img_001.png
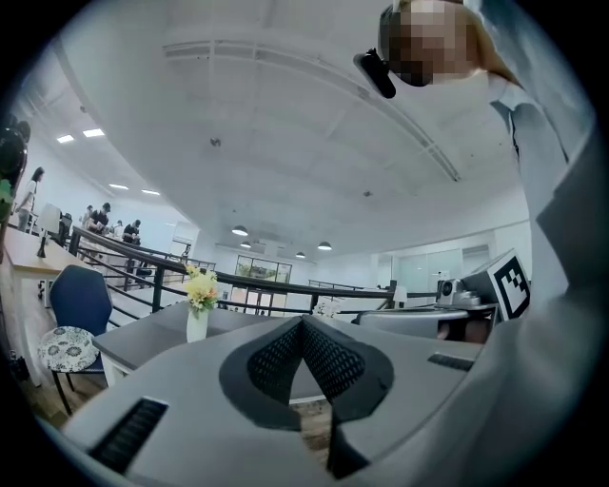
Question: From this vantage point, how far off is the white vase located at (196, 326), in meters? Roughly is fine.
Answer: 0.4 m

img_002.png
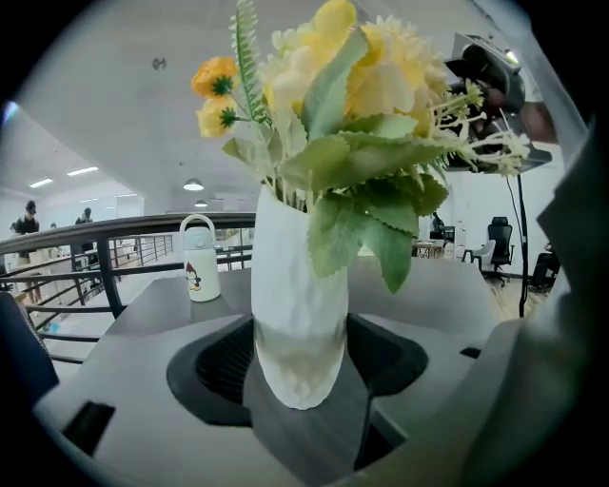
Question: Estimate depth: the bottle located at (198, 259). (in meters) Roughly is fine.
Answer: 0.3 m

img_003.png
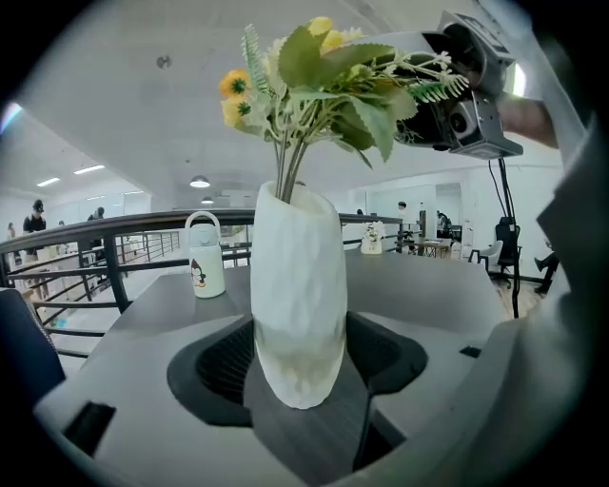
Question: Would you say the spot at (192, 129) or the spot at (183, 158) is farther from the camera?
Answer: the spot at (183, 158)

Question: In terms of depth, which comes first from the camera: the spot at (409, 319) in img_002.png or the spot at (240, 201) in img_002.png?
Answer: the spot at (409, 319) in img_002.png

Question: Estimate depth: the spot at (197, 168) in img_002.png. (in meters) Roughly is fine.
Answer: 3.7 m

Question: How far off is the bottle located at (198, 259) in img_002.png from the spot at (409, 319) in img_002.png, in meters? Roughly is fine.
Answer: 0.5 m

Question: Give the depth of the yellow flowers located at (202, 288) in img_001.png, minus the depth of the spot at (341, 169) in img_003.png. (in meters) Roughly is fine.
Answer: -4.0 m

